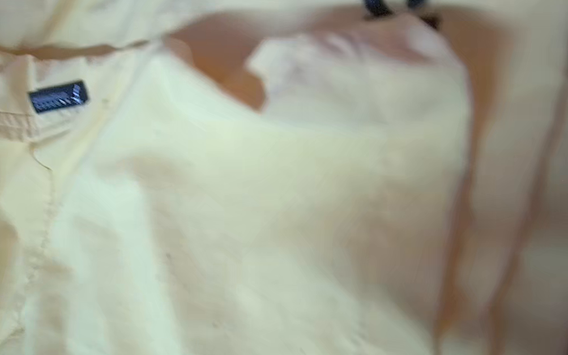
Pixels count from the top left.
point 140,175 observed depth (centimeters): 16.6
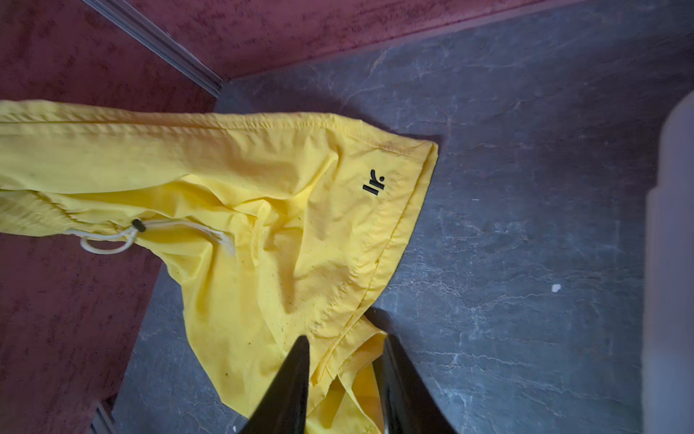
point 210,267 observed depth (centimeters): 38.2
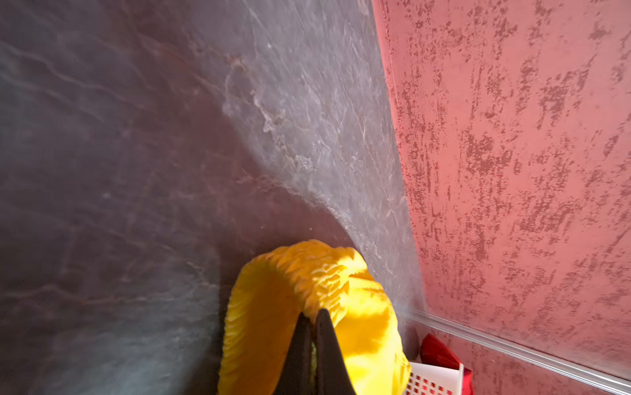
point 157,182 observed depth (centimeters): 8.4
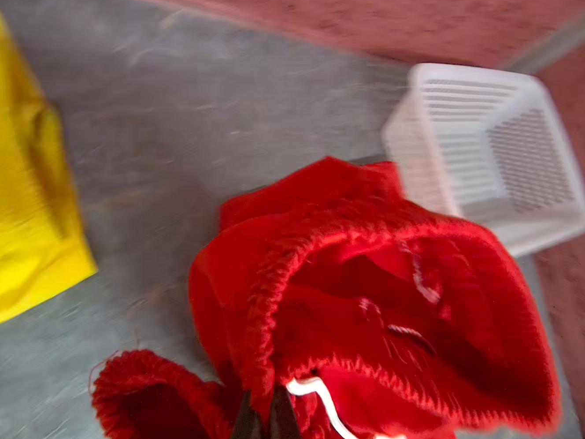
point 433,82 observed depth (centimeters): 46.0
